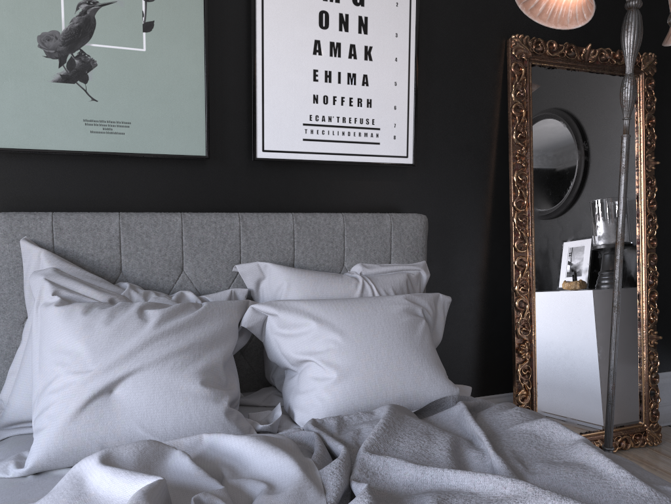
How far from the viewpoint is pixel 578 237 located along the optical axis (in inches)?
122

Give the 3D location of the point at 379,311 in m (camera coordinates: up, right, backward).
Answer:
(-0.17, 0.16, -2.10)

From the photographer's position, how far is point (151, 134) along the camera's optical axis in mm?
2317

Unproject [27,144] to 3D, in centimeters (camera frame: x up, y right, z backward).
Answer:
(44, -115, -216)

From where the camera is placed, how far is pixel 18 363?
78.2 inches

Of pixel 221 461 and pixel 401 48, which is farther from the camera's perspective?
pixel 401 48

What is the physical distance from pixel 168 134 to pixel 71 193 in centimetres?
44

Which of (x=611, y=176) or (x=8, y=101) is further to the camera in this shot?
(x=611, y=176)

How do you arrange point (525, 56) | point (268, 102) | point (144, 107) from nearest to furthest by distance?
1. point (144, 107)
2. point (268, 102)
3. point (525, 56)

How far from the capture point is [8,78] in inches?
83.4

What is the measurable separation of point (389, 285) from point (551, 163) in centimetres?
122

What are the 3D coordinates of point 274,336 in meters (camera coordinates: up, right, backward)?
(-0.26, -0.22, -2.07)

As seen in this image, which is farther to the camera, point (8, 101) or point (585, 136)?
point (585, 136)

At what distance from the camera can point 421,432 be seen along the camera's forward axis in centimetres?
160

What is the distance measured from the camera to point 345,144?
103 inches

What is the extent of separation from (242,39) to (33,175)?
1007 mm

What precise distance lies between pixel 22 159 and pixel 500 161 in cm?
220

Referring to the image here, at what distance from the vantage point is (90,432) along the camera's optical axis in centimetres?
162

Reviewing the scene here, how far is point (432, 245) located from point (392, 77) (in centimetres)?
83

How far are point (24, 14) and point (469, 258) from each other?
7.23 feet

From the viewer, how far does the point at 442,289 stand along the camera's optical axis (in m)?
2.94

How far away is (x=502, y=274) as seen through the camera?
307 centimetres

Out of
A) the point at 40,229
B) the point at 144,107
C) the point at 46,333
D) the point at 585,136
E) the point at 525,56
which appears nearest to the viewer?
the point at 46,333
